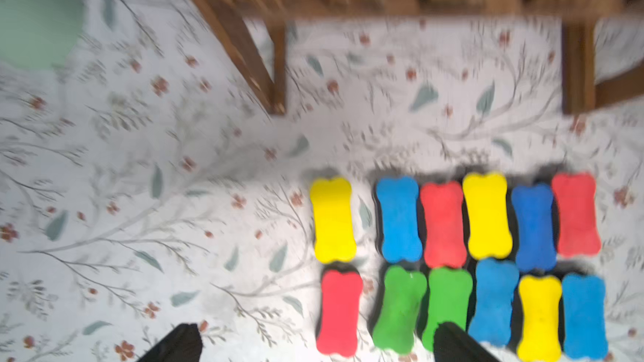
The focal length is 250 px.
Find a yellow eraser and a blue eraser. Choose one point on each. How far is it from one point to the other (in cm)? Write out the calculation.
Yellow eraser: pixel (331, 192), depth ≈ 22.6 cm
Blue eraser: pixel (496, 274), depth ≈ 22.2 cm
Offset across the image ≈ 16.2 cm
Depth offset = 22.6 − 22.2 = 0.4 cm
Total distance = √(offset across the image² + depth offset²) = √(16.2² + 0.4²) = 16.2 cm
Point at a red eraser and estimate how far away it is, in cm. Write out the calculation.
Position in the image: (341, 286)
Edges: (335, 352), (343, 273)
Span in the image = √((343 − 335)² + (352 − 273)²) = 79 px
Physical span ≈ 6.7 cm
Distance from the camera = focal length × physical span ÷ span in the image = 250 × 6.7 ÷ 79 = 21.2 cm
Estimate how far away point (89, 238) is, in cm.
25.0
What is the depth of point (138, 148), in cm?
25.1
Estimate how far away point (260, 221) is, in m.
0.247
